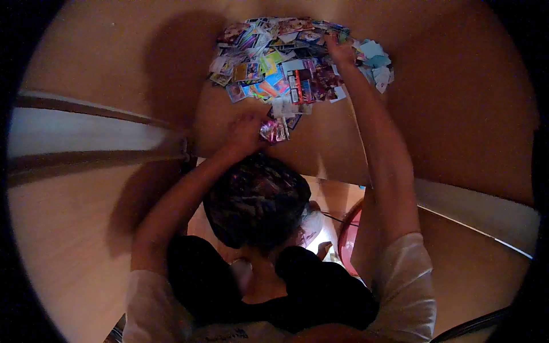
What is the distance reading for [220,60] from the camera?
1.441 feet

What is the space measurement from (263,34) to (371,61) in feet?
1.176

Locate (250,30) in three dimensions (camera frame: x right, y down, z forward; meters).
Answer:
(-0.078, -0.431, 0.411)

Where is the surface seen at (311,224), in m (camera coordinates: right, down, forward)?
(0.121, 0.186, 0.580)

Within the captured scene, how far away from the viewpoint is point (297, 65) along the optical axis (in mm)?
440

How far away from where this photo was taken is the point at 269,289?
48.0 centimetres

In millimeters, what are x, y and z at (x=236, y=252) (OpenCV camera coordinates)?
(-159, 326, 634)

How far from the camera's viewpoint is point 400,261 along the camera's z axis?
0.164 meters

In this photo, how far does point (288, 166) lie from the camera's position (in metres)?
0.491

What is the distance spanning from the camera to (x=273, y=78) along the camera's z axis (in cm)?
45.0

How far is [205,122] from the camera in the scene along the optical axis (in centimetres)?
43.1

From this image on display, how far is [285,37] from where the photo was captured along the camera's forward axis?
40.3 cm

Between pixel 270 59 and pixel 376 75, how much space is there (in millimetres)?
350

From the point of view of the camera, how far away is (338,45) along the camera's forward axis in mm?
356
